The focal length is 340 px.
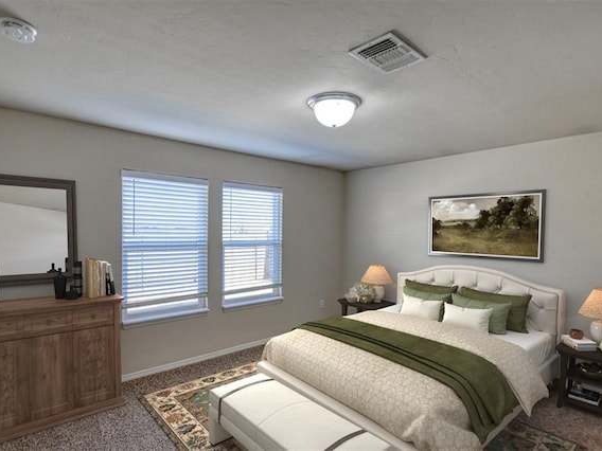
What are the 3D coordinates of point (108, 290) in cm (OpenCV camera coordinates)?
(-175, 59, 311)

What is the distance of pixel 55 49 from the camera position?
183 centimetres

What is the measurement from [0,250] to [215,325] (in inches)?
86.6

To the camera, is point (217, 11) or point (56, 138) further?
point (56, 138)

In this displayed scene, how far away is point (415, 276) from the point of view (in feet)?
14.7

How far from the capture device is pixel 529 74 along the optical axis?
6.75 ft

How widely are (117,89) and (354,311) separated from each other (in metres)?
4.31

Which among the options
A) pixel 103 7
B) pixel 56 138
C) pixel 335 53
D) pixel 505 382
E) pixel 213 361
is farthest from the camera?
pixel 213 361

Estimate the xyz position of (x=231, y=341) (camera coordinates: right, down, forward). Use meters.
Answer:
(-0.87, 1.46, 4.28)

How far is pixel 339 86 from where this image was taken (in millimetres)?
2254

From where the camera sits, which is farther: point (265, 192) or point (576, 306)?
point (265, 192)

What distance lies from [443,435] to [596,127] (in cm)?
304

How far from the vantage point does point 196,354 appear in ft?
13.0

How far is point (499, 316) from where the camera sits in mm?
3301

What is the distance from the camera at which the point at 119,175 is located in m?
3.40

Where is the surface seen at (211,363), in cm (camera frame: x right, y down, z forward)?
(-103, 159, 392)

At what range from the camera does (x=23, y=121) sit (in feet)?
9.40

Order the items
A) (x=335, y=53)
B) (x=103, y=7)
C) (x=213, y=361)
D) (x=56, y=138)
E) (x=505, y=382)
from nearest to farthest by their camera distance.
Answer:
1. (x=103, y=7)
2. (x=335, y=53)
3. (x=505, y=382)
4. (x=56, y=138)
5. (x=213, y=361)

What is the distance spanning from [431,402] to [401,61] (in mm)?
1983

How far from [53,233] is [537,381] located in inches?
165

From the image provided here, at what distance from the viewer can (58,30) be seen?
65.1 inches

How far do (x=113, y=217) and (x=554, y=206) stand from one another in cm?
446

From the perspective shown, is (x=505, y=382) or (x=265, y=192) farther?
(x=265, y=192)
